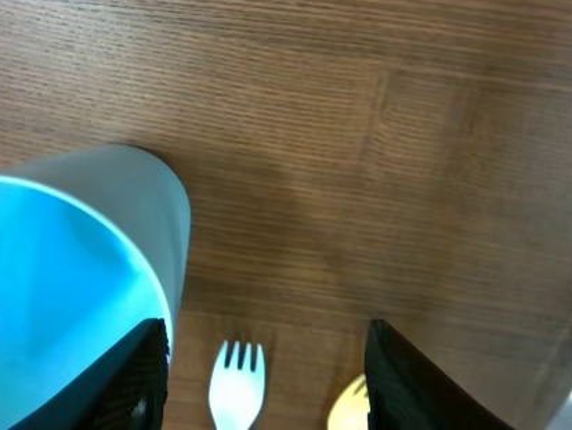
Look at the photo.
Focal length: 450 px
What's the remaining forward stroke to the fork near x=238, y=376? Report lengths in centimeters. About 7.7 centimeters
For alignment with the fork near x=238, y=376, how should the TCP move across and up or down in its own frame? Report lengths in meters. 0.014 meters left, then 0.101 meters down
